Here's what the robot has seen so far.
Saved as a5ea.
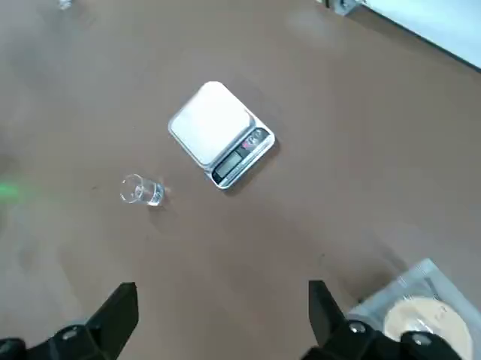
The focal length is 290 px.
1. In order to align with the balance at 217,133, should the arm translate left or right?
left
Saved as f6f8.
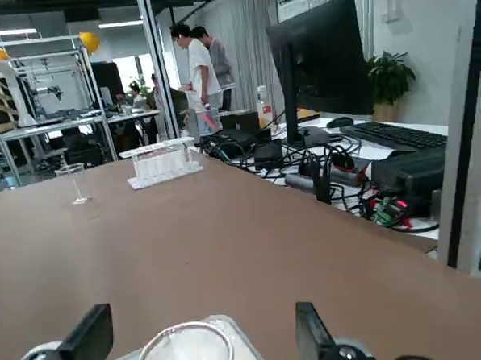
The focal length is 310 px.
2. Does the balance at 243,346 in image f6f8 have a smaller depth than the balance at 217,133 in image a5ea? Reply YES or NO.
YES
